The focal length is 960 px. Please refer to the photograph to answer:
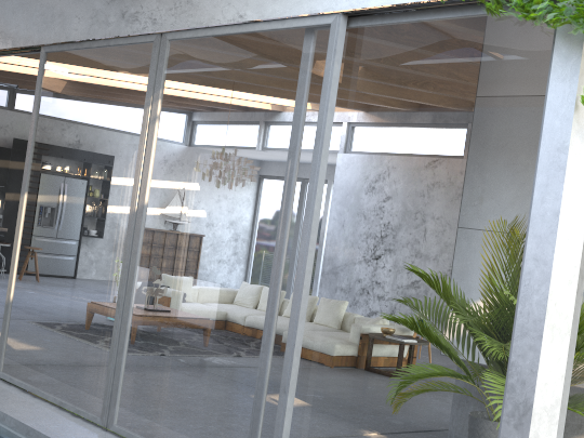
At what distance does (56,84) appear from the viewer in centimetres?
782

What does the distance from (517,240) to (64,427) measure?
3655 millimetres

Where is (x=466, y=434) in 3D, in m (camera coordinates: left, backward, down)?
(-0.81, -4.37, 1.00)

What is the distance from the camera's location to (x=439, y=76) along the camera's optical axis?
476cm

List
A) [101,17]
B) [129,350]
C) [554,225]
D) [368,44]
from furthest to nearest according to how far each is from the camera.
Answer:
[101,17]
[129,350]
[368,44]
[554,225]

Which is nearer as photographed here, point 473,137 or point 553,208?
point 553,208

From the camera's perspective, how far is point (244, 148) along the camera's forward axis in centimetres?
580

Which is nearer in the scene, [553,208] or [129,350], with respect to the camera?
[553,208]

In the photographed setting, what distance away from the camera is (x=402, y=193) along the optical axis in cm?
486

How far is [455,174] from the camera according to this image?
4.60m

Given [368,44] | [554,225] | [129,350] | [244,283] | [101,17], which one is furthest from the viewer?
[101,17]

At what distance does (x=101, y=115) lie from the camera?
7.20 m

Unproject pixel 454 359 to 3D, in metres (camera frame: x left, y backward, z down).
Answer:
(-0.77, -4.48, 0.66)

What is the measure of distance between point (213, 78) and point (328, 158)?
1.19 meters

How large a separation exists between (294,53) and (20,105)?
14.0 metres

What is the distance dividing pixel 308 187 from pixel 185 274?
1.25 meters

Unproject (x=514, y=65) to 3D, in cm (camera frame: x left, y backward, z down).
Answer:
(-103, -441, -71)

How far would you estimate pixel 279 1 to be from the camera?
18.6 ft

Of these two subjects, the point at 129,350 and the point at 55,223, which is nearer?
the point at 129,350

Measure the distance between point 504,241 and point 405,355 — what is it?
0.81 meters

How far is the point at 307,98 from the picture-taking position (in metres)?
5.40

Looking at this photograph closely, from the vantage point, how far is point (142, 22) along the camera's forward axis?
687 centimetres

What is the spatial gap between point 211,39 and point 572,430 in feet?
11.1
